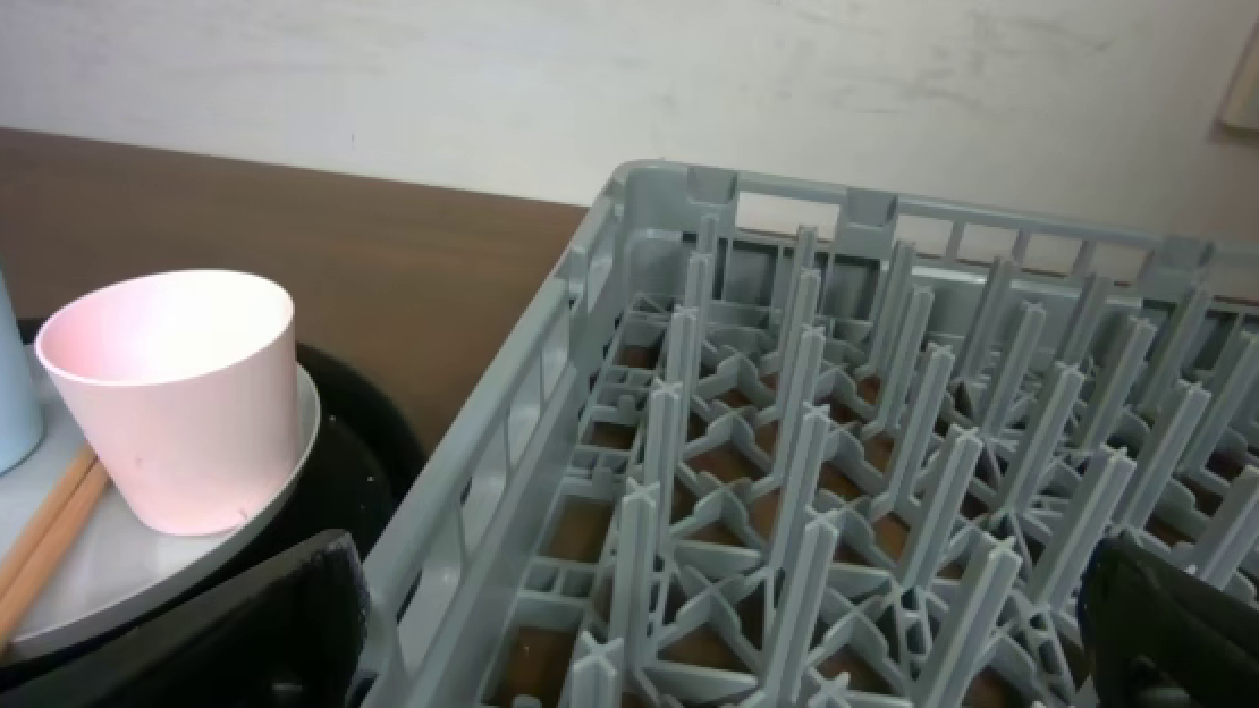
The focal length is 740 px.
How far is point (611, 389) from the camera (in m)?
0.38
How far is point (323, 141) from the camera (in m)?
0.62
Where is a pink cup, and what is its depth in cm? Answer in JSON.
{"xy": [166, 352], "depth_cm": 28.7}
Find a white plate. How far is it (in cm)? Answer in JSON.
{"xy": [132, 566], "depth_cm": 27.3}
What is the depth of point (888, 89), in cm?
56.5
